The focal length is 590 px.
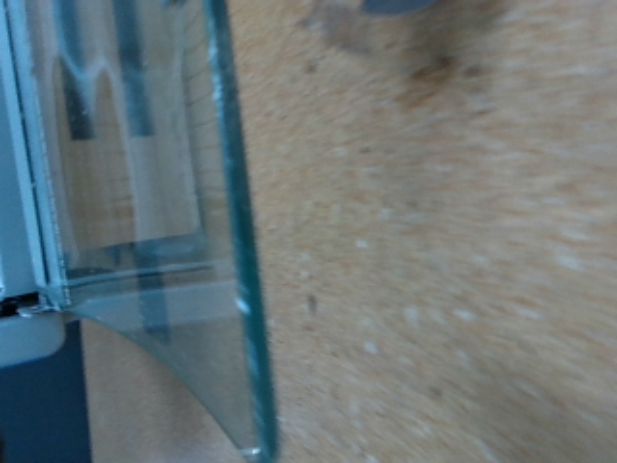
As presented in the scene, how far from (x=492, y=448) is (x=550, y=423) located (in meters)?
0.020

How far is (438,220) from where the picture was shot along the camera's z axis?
0.138m

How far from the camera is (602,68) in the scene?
9.8 cm

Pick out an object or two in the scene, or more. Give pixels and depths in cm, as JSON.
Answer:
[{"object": "wooden table", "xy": [444, 251], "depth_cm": 13.7}]

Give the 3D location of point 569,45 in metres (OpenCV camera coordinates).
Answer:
(0.044, -0.032, 0.103)

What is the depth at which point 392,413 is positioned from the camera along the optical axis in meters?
0.165

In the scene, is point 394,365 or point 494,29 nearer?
point 494,29

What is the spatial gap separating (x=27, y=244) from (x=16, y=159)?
3.3cm

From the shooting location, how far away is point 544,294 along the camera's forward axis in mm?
115

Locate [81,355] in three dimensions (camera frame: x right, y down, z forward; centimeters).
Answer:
(-28.3, 15.0, 71.0)

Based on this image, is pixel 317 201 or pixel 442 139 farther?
pixel 317 201

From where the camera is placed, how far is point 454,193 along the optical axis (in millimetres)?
132

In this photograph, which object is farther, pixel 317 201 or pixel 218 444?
pixel 218 444

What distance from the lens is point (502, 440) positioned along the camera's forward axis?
13.0 cm

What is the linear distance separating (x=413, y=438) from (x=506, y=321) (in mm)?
52

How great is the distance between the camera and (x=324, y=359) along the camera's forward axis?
0.194m

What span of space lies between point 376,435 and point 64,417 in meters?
0.664

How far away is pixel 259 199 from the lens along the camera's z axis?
21.9cm
